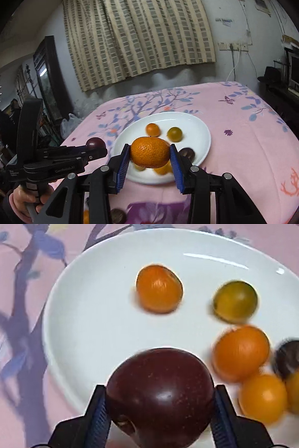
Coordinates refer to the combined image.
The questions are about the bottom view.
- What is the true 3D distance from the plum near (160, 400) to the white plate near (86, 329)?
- 16.6 cm
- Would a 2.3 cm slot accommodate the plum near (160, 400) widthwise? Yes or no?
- no
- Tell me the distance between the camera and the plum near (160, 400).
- 9.7 cm
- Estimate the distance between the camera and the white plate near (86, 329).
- 25.1 cm
